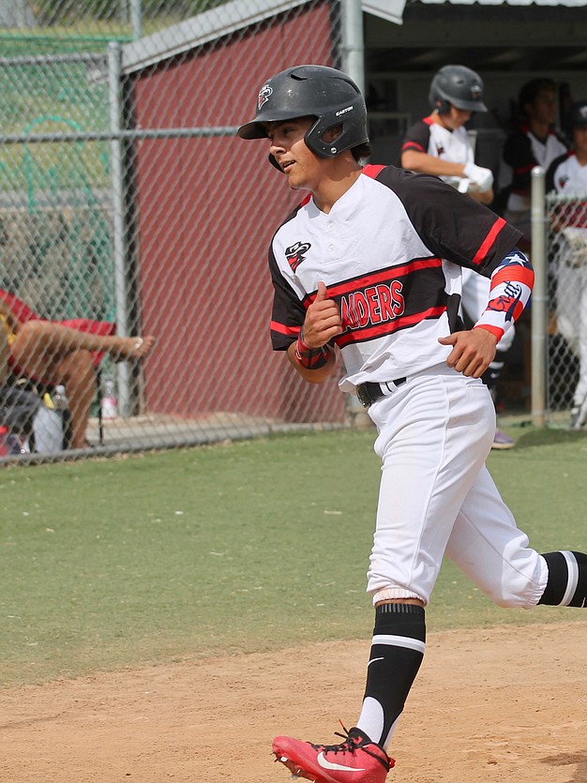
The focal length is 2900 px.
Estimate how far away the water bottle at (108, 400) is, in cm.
2084.4
